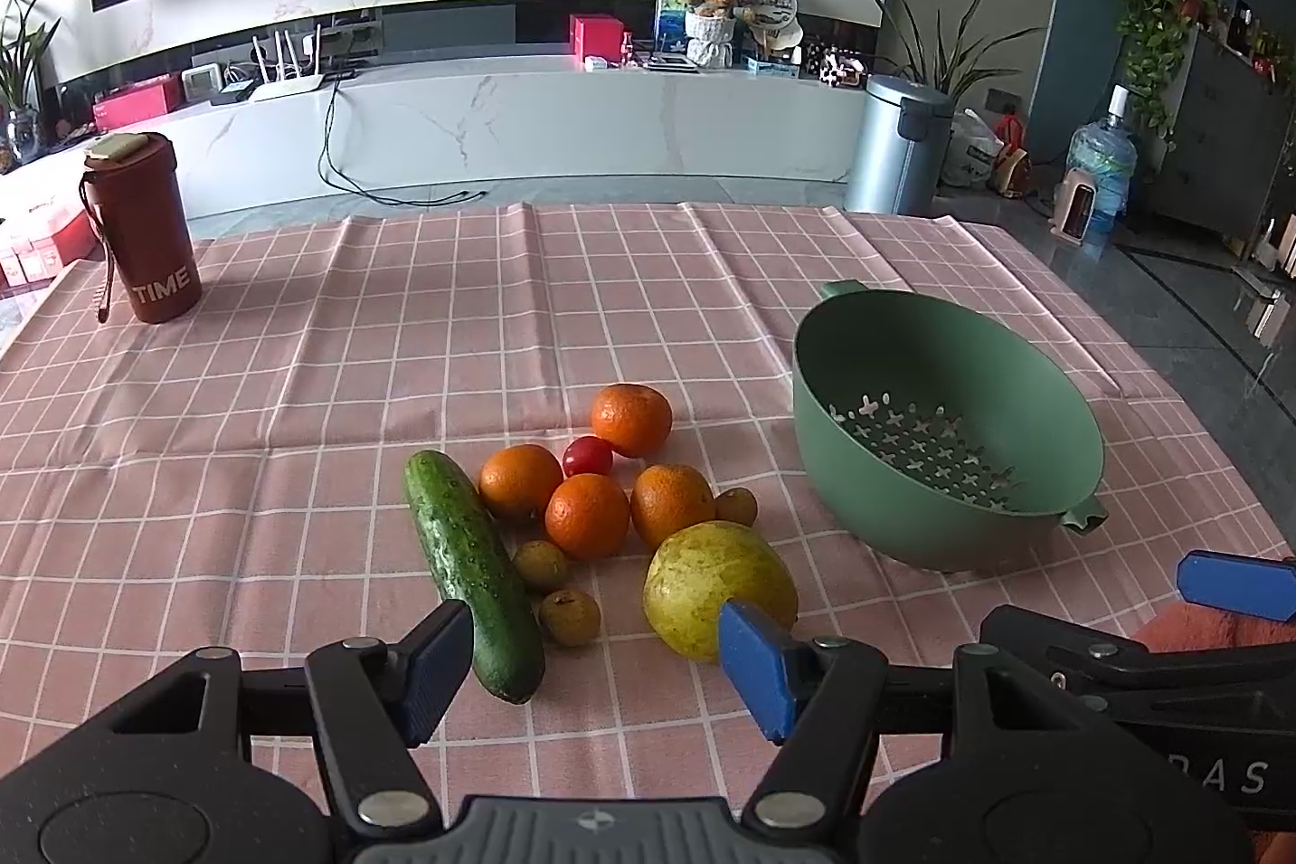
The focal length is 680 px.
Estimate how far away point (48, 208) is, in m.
1.364
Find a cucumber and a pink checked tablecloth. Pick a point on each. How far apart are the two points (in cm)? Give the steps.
Cucumber: at (471, 568), depth ≈ 29.3 cm
Pink checked tablecloth: at (230, 482), depth ≈ 36.8 cm
Difference in the image plane ≈ 17.0 cm
Depth difference = 36.8 - 29.3 = 7.5 cm
Distance = √(difference in the image plane² + depth difference²) = √(17.0² + 7.5²) = 18.6 cm
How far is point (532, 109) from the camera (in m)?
1.594
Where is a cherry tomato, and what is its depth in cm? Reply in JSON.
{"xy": [587, 455], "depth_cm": 36.9}
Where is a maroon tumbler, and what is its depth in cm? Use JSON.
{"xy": [144, 229], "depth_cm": 43.8}
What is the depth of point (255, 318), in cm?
50.0
